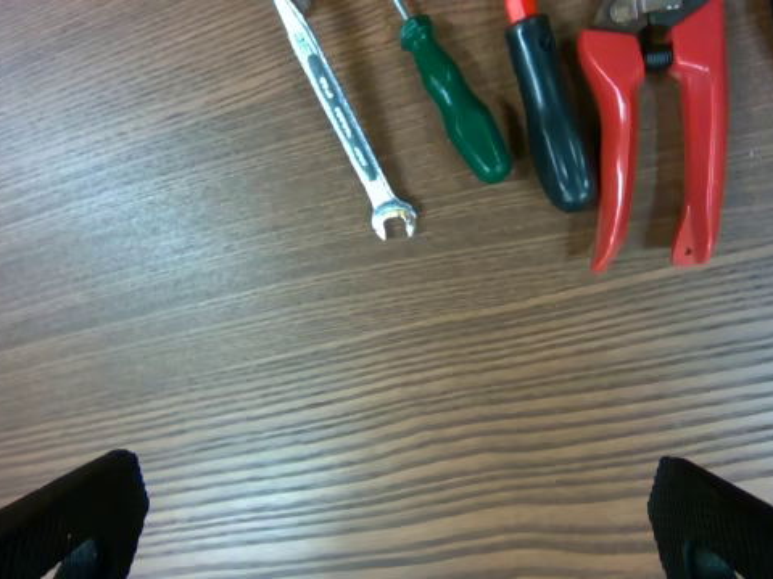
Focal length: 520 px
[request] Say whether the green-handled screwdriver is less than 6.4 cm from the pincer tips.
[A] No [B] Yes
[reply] A
